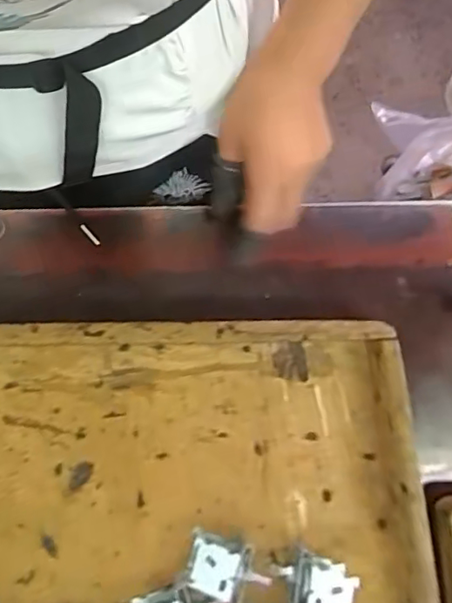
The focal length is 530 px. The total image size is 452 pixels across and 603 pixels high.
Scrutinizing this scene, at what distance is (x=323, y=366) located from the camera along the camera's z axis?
467 millimetres

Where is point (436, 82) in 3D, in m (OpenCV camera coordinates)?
(0.464, -0.499, 1.204)

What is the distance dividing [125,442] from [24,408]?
82 mm

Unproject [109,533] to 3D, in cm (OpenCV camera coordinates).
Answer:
(-9.1, 16.1, 43.0)

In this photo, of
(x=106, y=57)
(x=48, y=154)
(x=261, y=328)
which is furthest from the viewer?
(x=261, y=328)

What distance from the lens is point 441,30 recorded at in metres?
1.203

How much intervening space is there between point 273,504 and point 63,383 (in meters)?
0.179

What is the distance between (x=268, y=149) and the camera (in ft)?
1.241

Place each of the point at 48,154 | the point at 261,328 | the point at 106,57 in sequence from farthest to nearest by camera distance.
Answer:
the point at 261,328 → the point at 48,154 → the point at 106,57

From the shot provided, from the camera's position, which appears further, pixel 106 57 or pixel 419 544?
pixel 419 544

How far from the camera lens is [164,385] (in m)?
0.444

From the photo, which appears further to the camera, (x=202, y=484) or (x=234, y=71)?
(x=202, y=484)

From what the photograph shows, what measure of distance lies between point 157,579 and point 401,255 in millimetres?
308

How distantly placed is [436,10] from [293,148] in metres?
1.115

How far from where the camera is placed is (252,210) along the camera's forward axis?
1.275ft

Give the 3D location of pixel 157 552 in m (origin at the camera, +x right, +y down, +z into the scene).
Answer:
(-0.056, 0.171, 0.435)

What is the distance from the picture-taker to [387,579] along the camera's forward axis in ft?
1.516

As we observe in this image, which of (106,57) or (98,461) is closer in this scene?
(106,57)

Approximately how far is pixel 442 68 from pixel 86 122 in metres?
1.118

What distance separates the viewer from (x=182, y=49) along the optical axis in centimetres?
33.3

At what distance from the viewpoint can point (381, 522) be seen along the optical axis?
468 millimetres

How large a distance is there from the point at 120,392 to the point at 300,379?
0.142m

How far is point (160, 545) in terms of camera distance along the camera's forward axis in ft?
1.428
